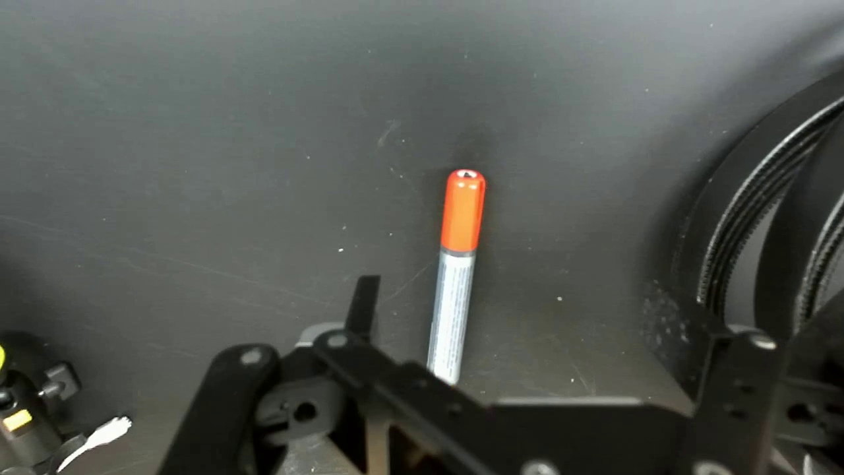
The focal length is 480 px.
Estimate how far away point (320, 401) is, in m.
0.114
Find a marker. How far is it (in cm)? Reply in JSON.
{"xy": [467, 183], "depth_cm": 22.0}
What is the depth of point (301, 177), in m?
0.238
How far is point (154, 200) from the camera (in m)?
0.246
